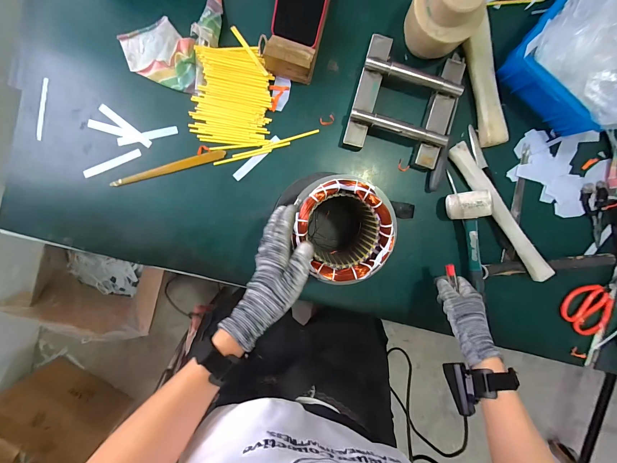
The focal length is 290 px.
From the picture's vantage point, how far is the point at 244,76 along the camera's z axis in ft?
1.700

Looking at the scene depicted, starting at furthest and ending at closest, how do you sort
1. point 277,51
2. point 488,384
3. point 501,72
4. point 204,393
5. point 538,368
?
point 538,368 > point 501,72 > point 277,51 > point 488,384 > point 204,393

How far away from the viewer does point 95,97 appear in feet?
1.709

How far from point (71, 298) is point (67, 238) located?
1.730 feet

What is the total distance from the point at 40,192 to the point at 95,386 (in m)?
1.065

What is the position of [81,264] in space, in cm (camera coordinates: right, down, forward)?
(-83.7, 12.0, 106.0)

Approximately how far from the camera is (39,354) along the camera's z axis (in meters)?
1.216

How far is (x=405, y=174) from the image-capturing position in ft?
1.799

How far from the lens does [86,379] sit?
1198mm

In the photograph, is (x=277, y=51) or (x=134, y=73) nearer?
(x=277, y=51)

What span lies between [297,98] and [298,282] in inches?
14.23

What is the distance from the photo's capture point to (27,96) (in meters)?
0.518

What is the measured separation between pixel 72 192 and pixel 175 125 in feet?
0.733

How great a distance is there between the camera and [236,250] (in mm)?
553

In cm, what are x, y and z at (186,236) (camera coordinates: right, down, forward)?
(-23.0, 0.9, 54.3)

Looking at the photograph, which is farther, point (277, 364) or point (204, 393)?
point (277, 364)

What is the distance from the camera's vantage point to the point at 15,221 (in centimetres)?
52.4

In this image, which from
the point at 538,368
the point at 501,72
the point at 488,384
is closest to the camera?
the point at 488,384

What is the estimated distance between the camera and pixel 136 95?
51.9 centimetres

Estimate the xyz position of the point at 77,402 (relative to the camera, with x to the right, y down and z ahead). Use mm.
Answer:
(-897, 663, 1117)

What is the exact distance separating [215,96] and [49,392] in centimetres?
130.0

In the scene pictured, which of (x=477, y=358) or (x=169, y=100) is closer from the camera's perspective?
(x=477, y=358)

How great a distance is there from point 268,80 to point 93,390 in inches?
55.18
